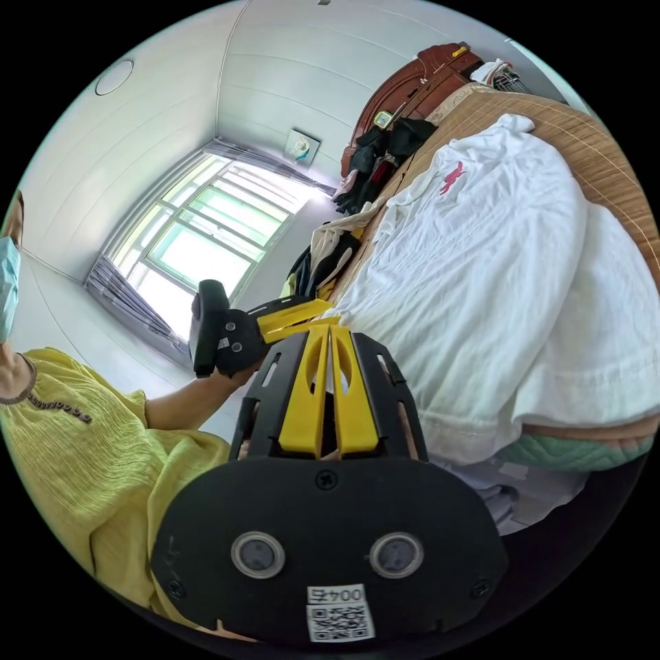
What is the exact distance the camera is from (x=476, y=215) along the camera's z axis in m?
0.16

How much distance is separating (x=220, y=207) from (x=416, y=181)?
2537mm

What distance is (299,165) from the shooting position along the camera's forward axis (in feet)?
6.58

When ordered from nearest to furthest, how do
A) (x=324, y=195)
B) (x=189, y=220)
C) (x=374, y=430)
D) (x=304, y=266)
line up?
(x=374, y=430)
(x=304, y=266)
(x=189, y=220)
(x=324, y=195)

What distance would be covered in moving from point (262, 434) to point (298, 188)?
305.0 centimetres

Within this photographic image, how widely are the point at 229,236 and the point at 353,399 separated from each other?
2.54 meters

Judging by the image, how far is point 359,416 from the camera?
0.07 meters

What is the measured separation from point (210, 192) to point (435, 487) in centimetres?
317.7

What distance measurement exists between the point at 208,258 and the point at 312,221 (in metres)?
1.34

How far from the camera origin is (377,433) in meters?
0.06

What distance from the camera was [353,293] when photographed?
0.43 m

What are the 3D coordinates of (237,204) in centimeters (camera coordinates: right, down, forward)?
(-121.7, -171.9, 199.7)

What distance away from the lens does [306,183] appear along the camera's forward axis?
2112mm

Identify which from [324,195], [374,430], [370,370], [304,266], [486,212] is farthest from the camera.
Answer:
[324,195]

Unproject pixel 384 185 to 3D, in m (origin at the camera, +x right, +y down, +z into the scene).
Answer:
(0.390, -1.093, 1.123)

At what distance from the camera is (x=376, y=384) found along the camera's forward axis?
0.08 metres

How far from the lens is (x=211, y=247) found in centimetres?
187.5

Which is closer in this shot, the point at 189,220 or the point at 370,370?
the point at 370,370

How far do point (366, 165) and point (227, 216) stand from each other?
1784 millimetres

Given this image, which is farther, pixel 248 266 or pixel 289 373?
pixel 248 266

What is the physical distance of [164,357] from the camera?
1509 mm

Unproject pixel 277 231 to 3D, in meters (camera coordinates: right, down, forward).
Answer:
(-0.649, -1.276, 2.092)

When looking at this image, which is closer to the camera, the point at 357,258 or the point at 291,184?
the point at 357,258
